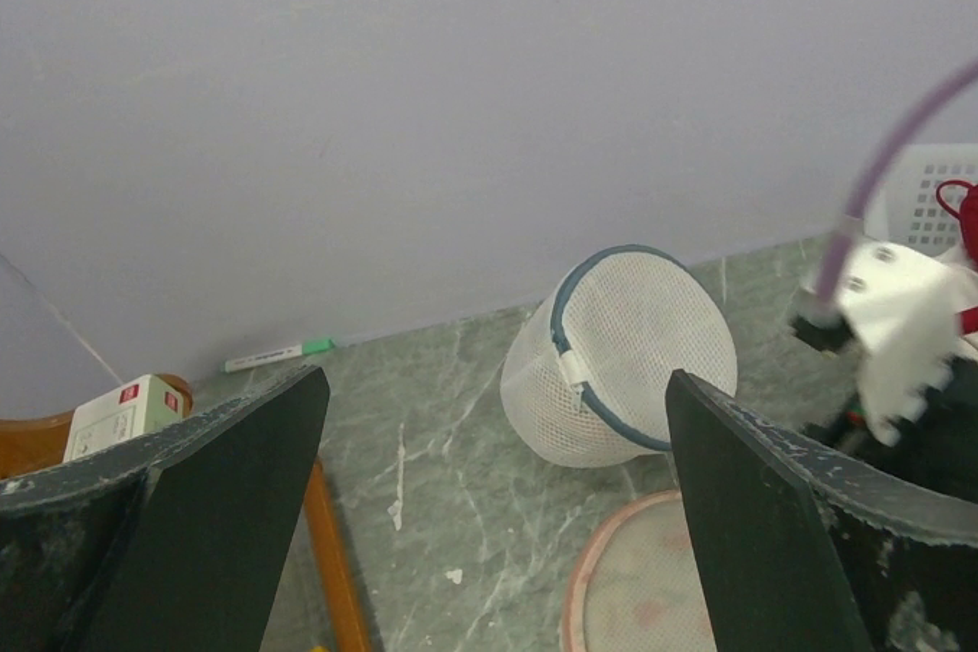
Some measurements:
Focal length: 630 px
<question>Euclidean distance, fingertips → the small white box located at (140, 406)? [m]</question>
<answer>0.332</answer>
